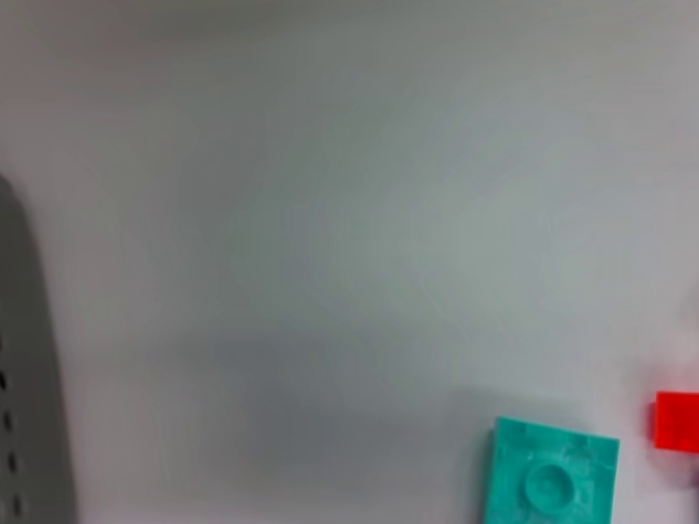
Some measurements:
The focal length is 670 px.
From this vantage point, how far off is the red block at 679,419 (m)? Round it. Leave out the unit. 0.18
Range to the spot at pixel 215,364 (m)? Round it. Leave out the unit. 0.20
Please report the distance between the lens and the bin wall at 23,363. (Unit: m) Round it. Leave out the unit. 0.18
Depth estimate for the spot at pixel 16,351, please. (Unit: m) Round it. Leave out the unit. 0.18
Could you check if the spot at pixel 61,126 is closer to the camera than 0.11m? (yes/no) no
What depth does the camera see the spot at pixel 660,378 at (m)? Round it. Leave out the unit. 0.19
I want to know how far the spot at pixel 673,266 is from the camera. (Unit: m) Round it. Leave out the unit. 0.20
